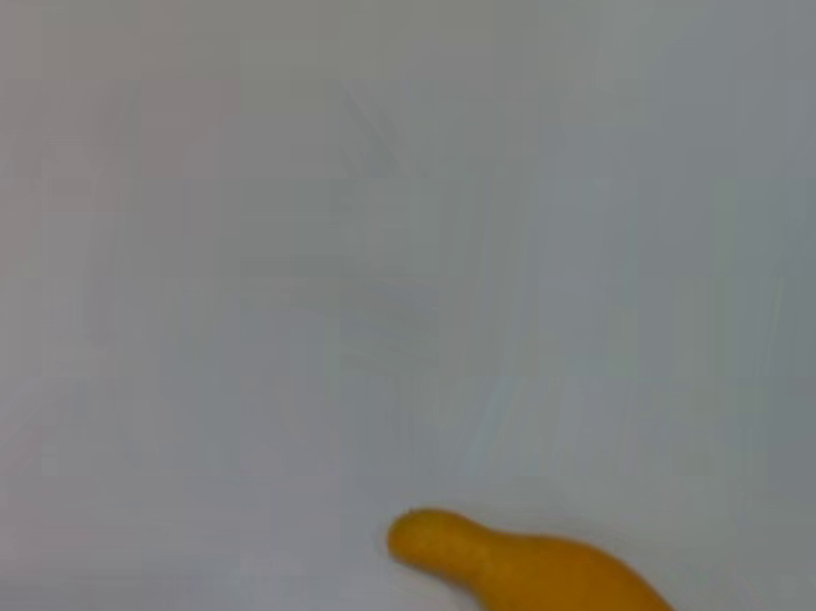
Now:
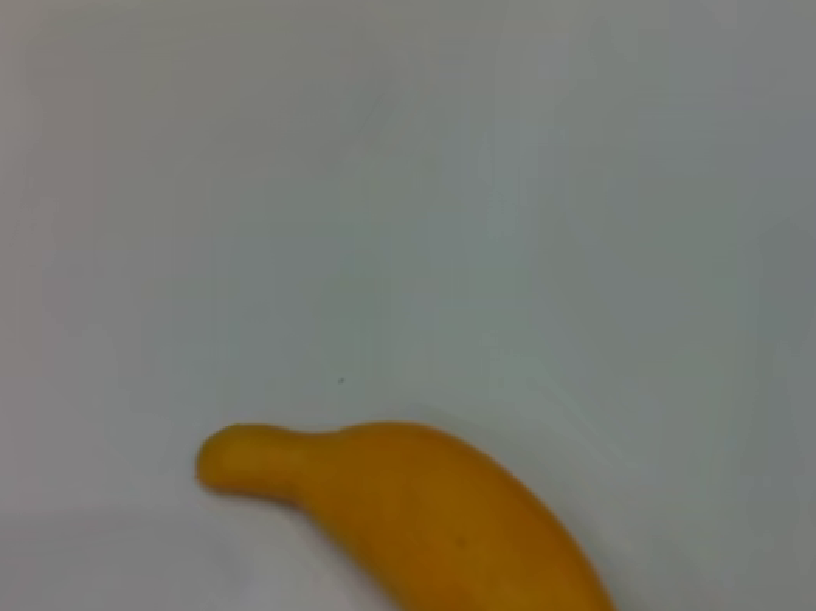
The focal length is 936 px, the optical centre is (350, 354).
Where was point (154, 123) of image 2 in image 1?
[241, 280]
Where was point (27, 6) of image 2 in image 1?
[129, 176]
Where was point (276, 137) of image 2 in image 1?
[348, 290]
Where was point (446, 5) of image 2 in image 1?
[495, 165]
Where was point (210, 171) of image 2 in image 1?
[290, 323]
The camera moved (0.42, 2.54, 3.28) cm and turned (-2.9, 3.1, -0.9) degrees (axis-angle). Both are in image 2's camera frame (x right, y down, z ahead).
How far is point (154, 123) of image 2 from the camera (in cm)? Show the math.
In image 1: (241, 280)
Lens distortion: small
With the camera's turn undone = (241, 280) rotated by (2.9, -3.1, 0.9) degrees = (190, 229)
Parallax in y = 229 − 123 = 106 px
Pixels from centre = 229 − 354 = -125 px
Depth = (focal length × move down − pixels from centre × move ahead) / parallax = (936 × 2.54 − (-125) × 3.28) / 106 = (2377.44 − (-410)) / 106 = 2787.44 / 106 = 26.3 cm
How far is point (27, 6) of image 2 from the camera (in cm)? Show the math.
In image 1: (129, 176)
Lens distortion: small
With the camera's turn undone = (129, 176) rotated by (2.9, -3.1, 0.9) degrees = (75, 119)
Parallax in y = 119 − 6 = 113 px
Pixels from centre = 119 − 354 = -235 px
Depth = (focal length × move down − pixels from centre × move ahead) / parallax = (936 × 2.54 − (-235) × 3.28) / 113 = (2377.44 − (-770.8)) / 113 = 3148.24 / 113 = 27.9 cm
